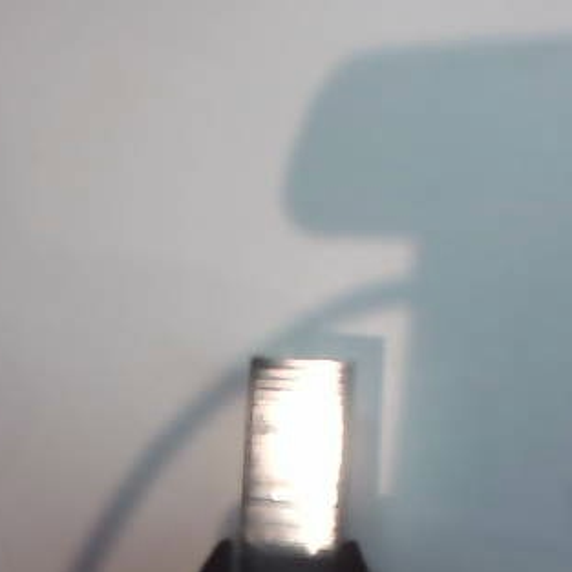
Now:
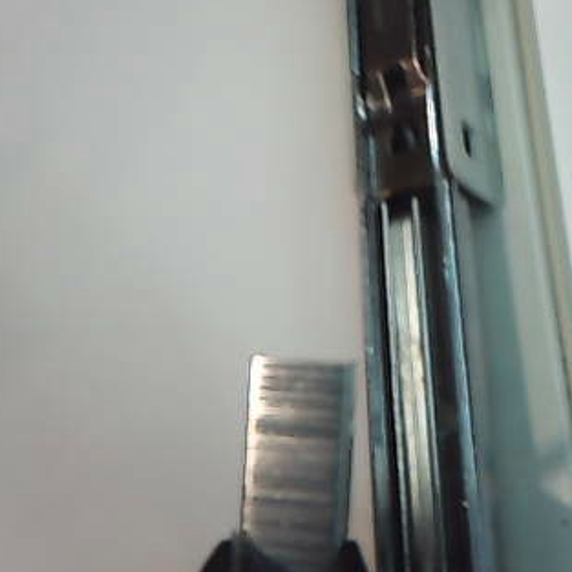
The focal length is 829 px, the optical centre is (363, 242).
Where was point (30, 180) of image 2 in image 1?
out of view
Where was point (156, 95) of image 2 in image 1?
out of view
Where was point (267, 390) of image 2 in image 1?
moved
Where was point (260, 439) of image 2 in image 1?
moved
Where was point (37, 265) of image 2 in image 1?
out of view
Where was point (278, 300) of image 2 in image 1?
out of view
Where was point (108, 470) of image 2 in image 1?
out of view
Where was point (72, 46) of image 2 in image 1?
out of view
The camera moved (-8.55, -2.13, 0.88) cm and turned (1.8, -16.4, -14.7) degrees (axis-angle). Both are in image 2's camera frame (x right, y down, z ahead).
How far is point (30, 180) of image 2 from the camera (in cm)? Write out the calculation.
Match in image 1: out of view, so can't triangulate
Estimated depth: about 23.3 cm
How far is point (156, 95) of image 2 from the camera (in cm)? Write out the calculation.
Match in image 1: out of view, so can't triangulate
Estimated depth: about 21.5 cm
